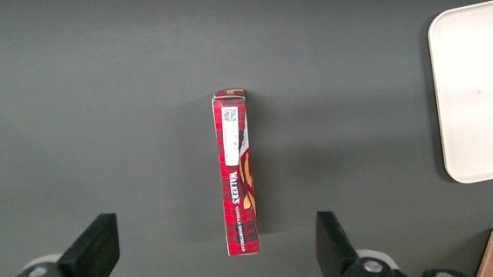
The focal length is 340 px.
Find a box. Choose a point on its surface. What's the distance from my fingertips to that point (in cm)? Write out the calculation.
Where the fingertips would meet: at (214, 214), depth ≈ 16.3 cm
Box: at (237, 172), depth ≈ 42.2 cm
Forward = object depth − fingertip depth = 42.2 − 16.3 = 25.9 cm
Right of the fingertips ≈ 1.0 cm
Down from the fingertips ≈ 3.0 cm
Straight-line distance = √(forward² + right² + down²) = √(25.9² + 1.0² + 3.0²) = 26.1 cm
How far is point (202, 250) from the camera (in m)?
0.557
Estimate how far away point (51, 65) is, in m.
0.520
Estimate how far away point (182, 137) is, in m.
0.532
